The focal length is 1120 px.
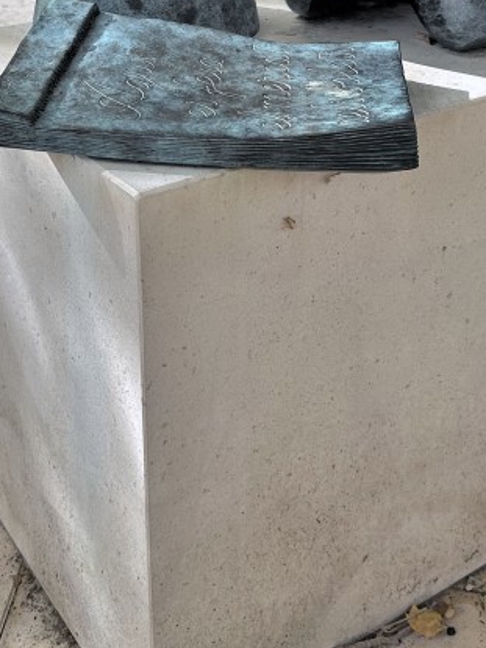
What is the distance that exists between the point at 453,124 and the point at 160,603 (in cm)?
95

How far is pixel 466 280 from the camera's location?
2096mm

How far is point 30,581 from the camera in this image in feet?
7.87

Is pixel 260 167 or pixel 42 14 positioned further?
pixel 42 14

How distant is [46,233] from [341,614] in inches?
36.9

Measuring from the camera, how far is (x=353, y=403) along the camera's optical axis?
80.6 inches

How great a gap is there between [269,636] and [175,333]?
0.70m

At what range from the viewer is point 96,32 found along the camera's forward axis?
198 centimetres

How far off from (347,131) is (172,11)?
571mm

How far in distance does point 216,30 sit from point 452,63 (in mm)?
458

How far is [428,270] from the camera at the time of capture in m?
2.03

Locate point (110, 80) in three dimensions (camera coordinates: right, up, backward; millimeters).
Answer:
(-221, 404, -1842)

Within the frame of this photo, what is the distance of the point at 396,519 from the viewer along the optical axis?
2.25 m

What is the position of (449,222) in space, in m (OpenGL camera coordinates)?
(0.37, 0.18, -2.01)

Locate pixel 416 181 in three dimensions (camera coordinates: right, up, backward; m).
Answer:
(0.30, 0.24, -1.92)

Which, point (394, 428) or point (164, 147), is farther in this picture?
point (394, 428)

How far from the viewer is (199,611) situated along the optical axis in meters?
2.01

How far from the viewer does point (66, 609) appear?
7.46 ft

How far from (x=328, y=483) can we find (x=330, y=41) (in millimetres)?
867

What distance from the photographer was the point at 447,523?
92.1 inches
